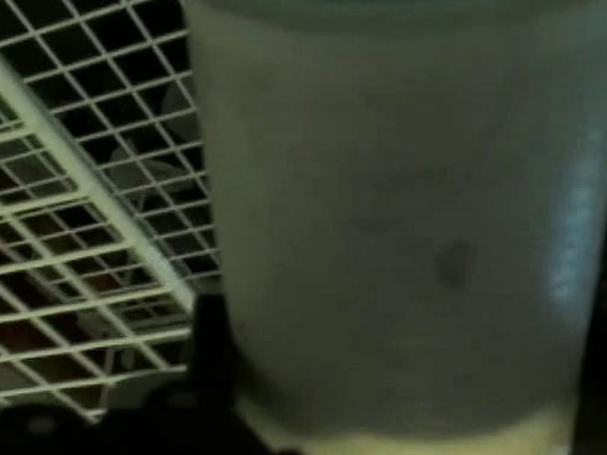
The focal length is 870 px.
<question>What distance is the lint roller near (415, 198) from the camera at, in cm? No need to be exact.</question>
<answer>Maybe 11 centimeters.</answer>
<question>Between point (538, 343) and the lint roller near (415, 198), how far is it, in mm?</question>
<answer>I get 35 millimeters.</answer>
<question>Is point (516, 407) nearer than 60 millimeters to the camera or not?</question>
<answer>no</answer>
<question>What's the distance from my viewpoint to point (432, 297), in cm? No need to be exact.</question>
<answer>12 centimeters or so.</answer>
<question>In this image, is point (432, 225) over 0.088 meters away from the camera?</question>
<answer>yes</answer>
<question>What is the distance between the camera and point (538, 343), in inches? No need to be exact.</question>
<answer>Estimated at 5 inches.</answer>
